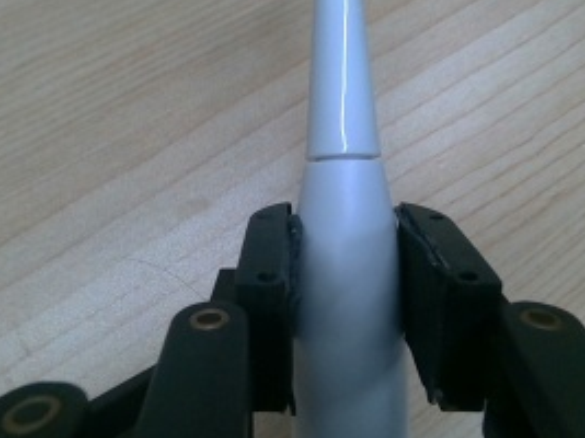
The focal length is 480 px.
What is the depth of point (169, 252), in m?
0.133
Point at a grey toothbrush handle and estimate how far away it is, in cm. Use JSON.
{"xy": [347, 316], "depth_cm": 9.0}
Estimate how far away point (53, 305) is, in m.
0.130
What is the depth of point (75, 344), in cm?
12.8
